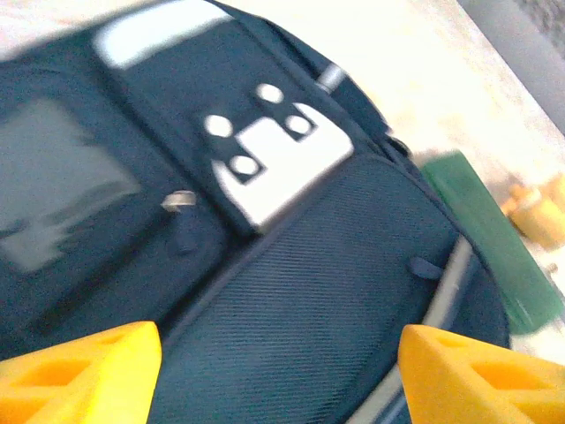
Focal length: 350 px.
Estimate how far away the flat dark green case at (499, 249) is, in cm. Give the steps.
Real size ≈ 19.5 cm
Endpoints: (446, 154), (542, 326)
Size in pixels = √((542 - 446)² + (326 - 154)²) = 197 px
Depth = focal length · real size / size in pixels = 350 · 19.5 / 197 = 34.6 cm
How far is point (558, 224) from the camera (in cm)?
37.4
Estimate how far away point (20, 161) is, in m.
0.20
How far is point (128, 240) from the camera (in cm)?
20.4
